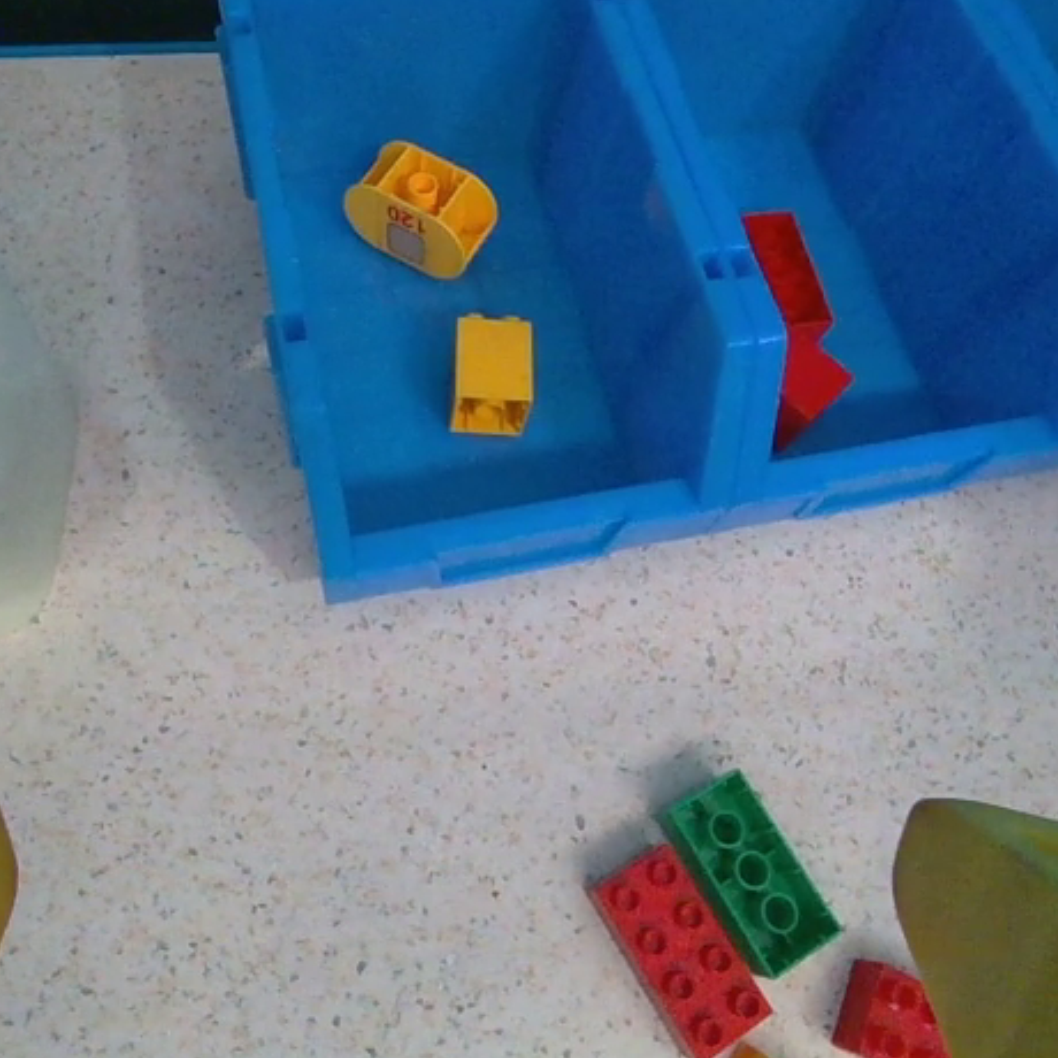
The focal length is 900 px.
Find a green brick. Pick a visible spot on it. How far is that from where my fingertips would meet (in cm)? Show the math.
Where the fingertips would meet: at (449, 847), depth ≈ 9.3 cm
Green brick: at (721, 829), depth ≈ 33.0 cm
Ahead = object depth - fingertip depth = 33.0 - 9.3 = 23.7 cm
Right of the fingertips ≈ 10.4 cm
Down from the fingertips ≈ 8.1 cm
Total distance = √(ahead² + right² + down²) = √(23.7² + 10.4² + 8.1²) = 27.1 cm
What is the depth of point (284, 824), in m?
0.332
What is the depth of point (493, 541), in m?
0.320
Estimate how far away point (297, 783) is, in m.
0.338
